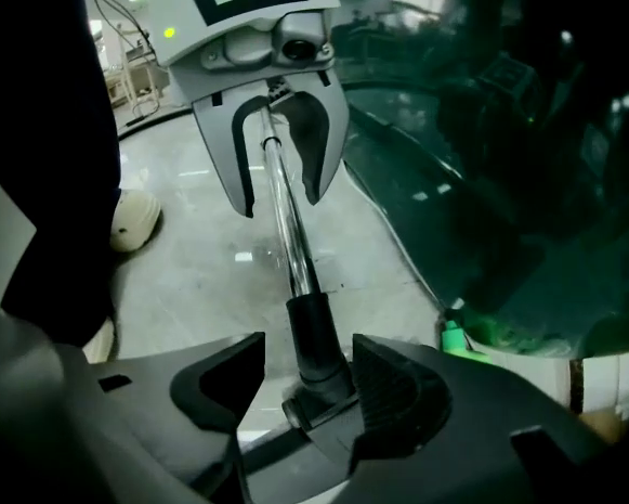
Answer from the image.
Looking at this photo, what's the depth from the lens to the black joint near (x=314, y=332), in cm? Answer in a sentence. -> The distance between the lens and the black joint near (x=314, y=332) is 11.9 cm.
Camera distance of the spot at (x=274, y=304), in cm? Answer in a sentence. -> The distance between the lens and the spot at (x=274, y=304) is 17.8 cm.
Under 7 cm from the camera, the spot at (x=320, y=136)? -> No
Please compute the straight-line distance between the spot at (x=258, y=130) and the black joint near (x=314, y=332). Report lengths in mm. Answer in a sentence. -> From the spot at (x=258, y=130) to the black joint near (x=314, y=332) it is 586 mm.
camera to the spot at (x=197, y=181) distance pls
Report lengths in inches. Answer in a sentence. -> From the viewpoint of this photo, the spot at (x=197, y=181) is 10.3 in away.
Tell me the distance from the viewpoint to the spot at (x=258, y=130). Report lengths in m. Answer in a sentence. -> Seen from the camera, the spot at (x=258, y=130) lies at a depth of 0.440 m.
